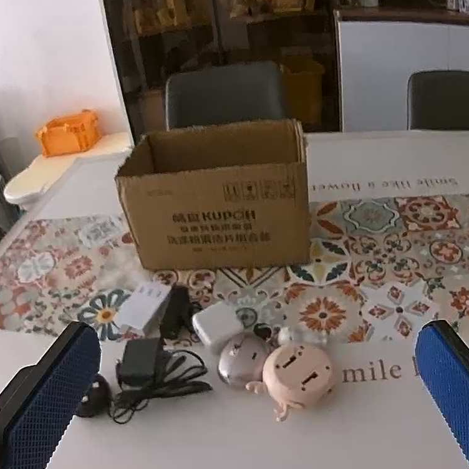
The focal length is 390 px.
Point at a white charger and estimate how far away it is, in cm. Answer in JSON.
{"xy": [216, 325], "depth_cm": 39.4}
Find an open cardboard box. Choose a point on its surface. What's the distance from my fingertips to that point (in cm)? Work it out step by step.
Where the fingertips would meet: at (261, 321), depth ≈ 12.9 cm
Open cardboard box: at (217, 197), depth ≈ 44.7 cm
Ahead = object depth − fingertip depth = 44.7 − 12.9 = 31.8 cm
Right of the fingertips ≈ -4.7 cm
Down from the fingertips ≈ -5.8 cm
Total distance = √(ahead² + right² + down²) = √(31.8² + (-4.7)² + (-5.8)²) = 32.7 cm
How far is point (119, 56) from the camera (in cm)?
133.2
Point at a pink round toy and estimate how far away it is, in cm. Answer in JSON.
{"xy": [297, 378], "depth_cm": 32.6}
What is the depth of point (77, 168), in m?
0.893
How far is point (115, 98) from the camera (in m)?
1.764
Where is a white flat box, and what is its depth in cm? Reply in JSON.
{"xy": [143, 307], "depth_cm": 44.9}
